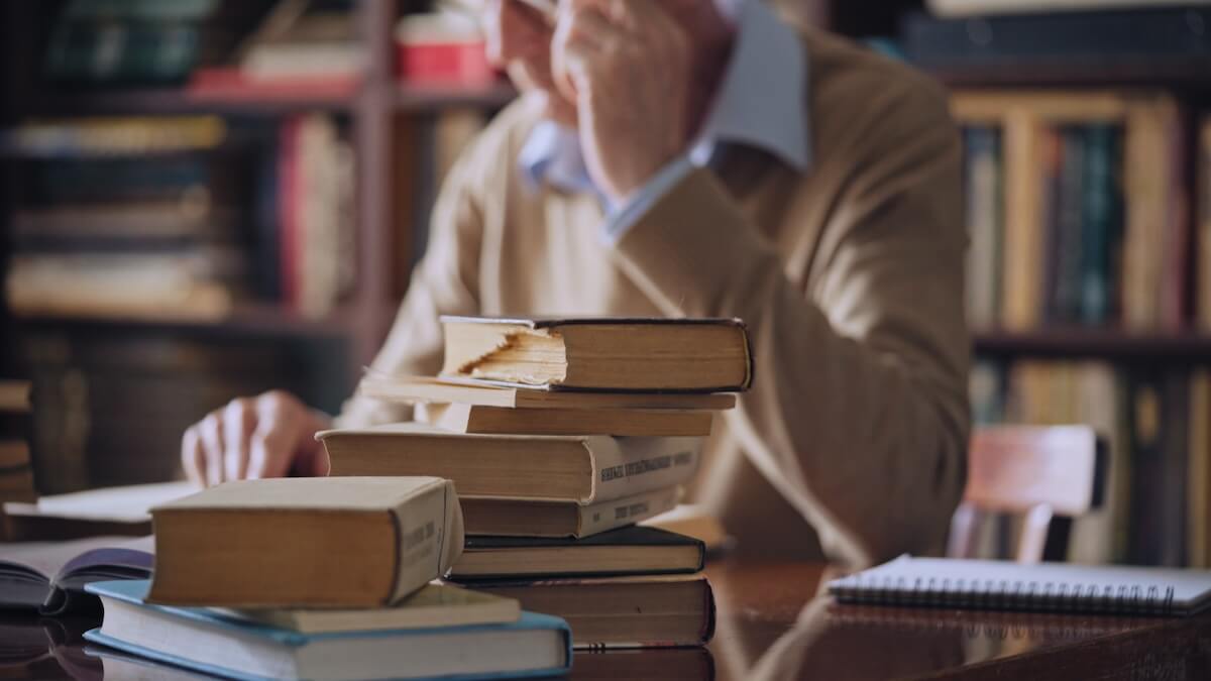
[request] Which one is less deep in the scene, the book with cream cover at x=516, y=463 or the red book on shelf at x=267, y=86? Use a full sentence.
[reply] The nearer to the camera, of the book with cream cover at x=516, y=463 and the red book on shelf at x=267, y=86, is the book with cream cover.
[request] Give me a length estimate for the book with cream cover at x=516, y=463. (in m) Use a full sentence.
[reply] Measured along its longest side, the book with cream cover at x=516, y=463 is about 0.24 m.
[request] Length of the red book on shelf at x=267, y=86 (m)? Use a full sentence.
[reply] Along its longest axis, the red book on shelf at x=267, y=86 measures 0.24 m.
[request] Tell me which of the shirt cuff at x=644, y=199 and the dark green book at x=581, y=554 sits nearer to the lens. Use a full sentence.
[reply] For the shirt cuff at x=644, y=199 versus the dark green book at x=581, y=554, closer to the camera is the dark green book.
[request] How far apart, point to point, are the shirt cuff at x=644, y=199 and the dark green book at x=581, y=554 (m)? Use a full sentence.
[reply] From the shirt cuff at x=644, y=199 to the dark green book at x=581, y=554 it is 0.49 m.
